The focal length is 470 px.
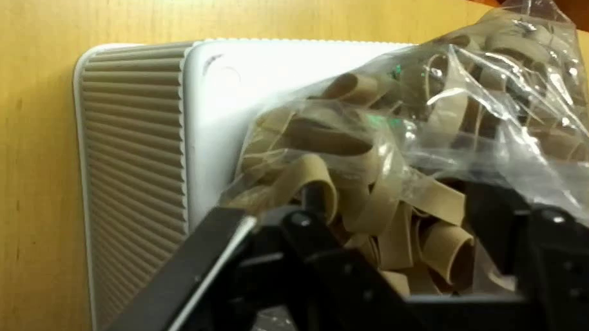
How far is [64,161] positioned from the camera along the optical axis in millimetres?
325

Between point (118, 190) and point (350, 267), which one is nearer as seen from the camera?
point (350, 267)

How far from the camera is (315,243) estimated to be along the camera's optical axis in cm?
11.4

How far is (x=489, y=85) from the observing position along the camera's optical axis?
222mm

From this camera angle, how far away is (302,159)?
17.0 centimetres

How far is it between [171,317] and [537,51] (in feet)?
0.75

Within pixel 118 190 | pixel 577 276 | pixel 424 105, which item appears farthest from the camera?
pixel 118 190

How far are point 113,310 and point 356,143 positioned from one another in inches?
8.46

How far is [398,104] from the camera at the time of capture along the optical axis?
20.9cm

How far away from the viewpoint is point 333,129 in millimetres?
192

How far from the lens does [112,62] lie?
0.901 feet

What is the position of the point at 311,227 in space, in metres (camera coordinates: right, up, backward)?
(0.004, -0.016, -0.123)

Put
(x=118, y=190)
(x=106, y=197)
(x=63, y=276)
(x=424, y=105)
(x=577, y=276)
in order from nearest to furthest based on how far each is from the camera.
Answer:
1. (x=577, y=276)
2. (x=424, y=105)
3. (x=118, y=190)
4. (x=106, y=197)
5. (x=63, y=276)

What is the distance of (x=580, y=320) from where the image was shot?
8.5 cm

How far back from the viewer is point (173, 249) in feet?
0.75

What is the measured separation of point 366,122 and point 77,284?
25.3 centimetres

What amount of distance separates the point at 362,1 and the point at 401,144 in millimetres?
312

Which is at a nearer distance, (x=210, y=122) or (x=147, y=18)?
(x=210, y=122)

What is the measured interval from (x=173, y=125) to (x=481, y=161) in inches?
5.31

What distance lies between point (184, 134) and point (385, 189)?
9.1 cm

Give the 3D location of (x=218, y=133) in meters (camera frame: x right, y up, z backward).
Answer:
(-0.034, 0.014, -0.212)

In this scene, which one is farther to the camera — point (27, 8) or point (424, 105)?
point (27, 8)

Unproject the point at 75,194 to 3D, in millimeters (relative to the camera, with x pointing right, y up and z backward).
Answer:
(-149, -20, -331)
